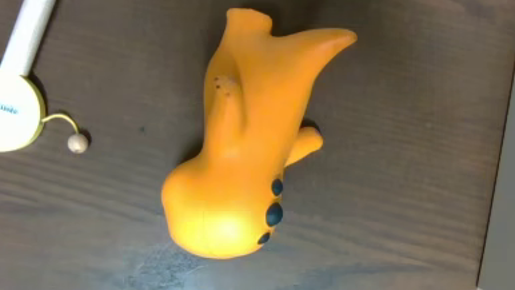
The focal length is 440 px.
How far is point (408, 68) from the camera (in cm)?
30.1
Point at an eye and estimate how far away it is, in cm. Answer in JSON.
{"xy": [274, 211], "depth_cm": 23.5}
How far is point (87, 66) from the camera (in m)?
0.274
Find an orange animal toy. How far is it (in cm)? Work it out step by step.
Position in the image: (223, 186)
Edge pixels: (208, 257), (291, 35)
Size in pixels = √((291 − 208)² + (257 − 35)²) = 237 px
Physical size ≈ 12.9 cm
Distance = focal length × physical size / size in pixels = 440 × 12.9 / 237 = 23.9 cm
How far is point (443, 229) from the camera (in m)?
0.310
